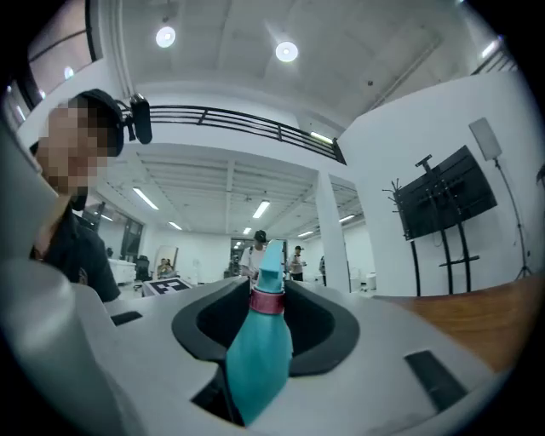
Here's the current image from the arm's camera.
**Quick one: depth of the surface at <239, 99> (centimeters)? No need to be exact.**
Roughly 268 cm from the viewpoint.

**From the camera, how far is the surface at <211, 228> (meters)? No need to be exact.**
5.40 m.

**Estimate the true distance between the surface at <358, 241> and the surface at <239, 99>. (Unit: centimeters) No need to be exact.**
Approximately 593 cm.

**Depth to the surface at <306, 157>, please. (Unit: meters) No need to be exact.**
Looks like 2.14 m.

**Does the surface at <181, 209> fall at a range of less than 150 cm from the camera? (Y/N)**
N

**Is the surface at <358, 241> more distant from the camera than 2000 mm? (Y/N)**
Y

